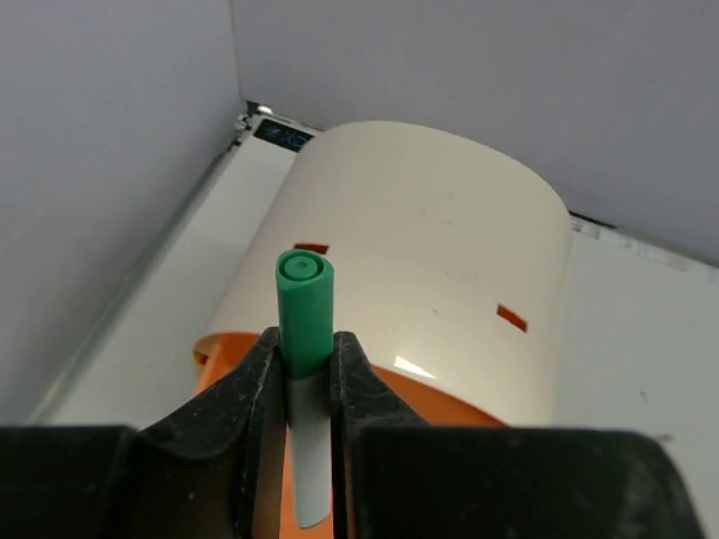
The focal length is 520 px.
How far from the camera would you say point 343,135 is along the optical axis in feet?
1.118

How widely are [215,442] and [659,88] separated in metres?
0.548

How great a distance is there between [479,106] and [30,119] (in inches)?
16.90

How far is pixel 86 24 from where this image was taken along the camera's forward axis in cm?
37.2

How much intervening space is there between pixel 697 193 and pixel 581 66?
0.200m

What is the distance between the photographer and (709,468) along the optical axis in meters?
0.496

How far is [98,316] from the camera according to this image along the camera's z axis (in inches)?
20.30

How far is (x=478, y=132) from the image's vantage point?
1.973 ft

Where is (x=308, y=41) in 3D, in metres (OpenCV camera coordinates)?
(-0.056, -0.250, 0.570)

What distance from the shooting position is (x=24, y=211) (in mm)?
378

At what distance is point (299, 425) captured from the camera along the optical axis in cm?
13.4

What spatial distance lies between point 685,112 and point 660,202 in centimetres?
12.1

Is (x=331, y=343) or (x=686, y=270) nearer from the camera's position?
(x=331, y=343)

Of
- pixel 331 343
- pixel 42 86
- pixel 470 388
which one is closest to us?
pixel 331 343

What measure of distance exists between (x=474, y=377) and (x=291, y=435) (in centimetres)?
13.7

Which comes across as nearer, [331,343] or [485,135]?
[331,343]

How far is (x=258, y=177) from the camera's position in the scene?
2.011ft

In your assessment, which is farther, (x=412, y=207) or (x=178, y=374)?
(x=178, y=374)

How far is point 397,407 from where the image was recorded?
0.089 metres

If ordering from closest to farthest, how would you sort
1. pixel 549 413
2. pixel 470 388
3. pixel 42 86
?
pixel 470 388 → pixel 549 413 → pixel 42 86

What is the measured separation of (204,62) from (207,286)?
0.241 meters

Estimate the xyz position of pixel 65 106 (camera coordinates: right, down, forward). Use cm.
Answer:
(-22.3, -12.4, 38.1)

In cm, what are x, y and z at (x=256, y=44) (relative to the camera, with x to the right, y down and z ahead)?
(-11.9, -25.9, 59.3)
